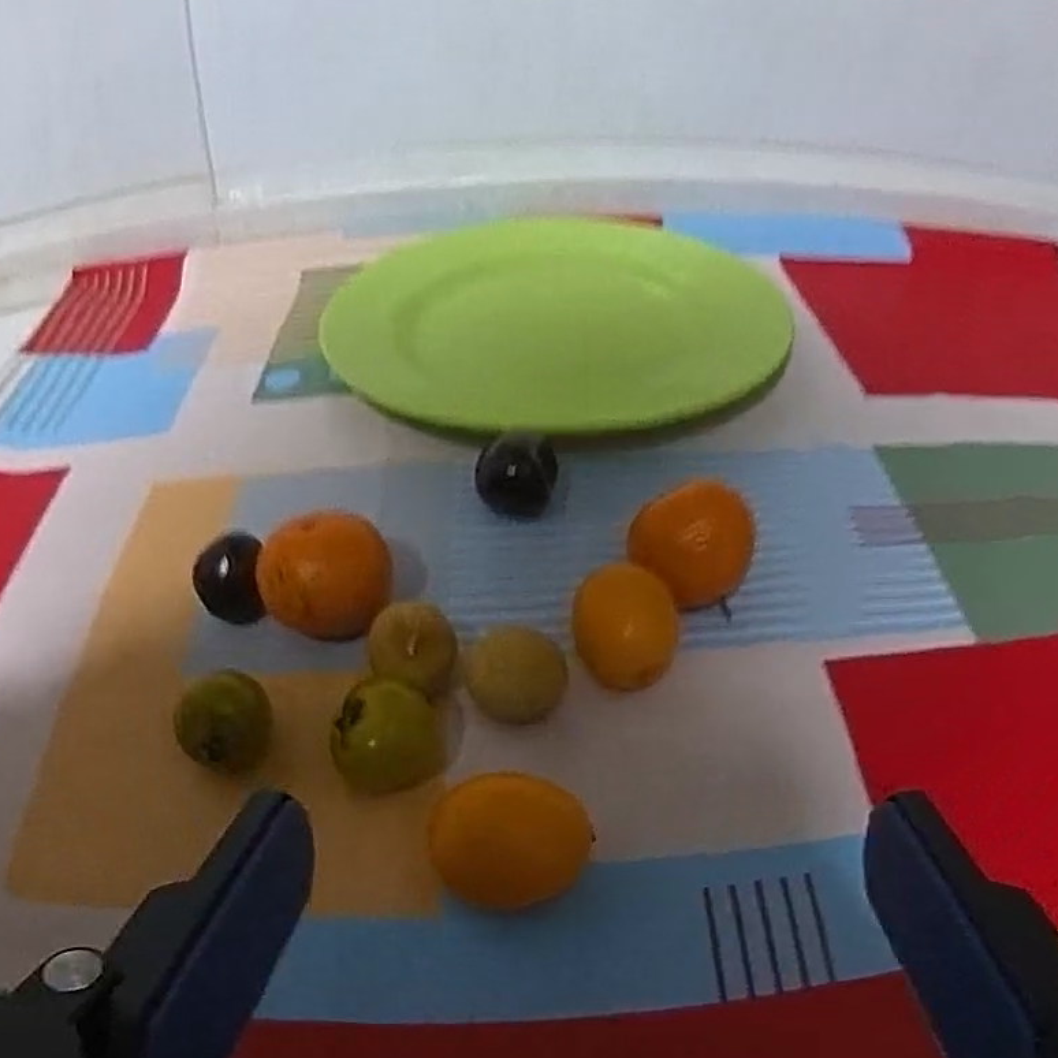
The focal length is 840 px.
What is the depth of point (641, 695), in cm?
24.1
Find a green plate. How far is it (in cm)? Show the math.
Location: (557, 328)
Opposite edges: (317, 327), (796, 327)
Span in the image = 796 - 317 = 479 px
Real span ≈ 22.2 cm
Depth = focal length · real span / span in the image = 840 · 22.2 / 479 = 38.9 cm
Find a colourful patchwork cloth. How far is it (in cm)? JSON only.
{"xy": [1053, 744], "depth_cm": 22.5}
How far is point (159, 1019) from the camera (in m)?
0.064
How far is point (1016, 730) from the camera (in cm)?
23.0
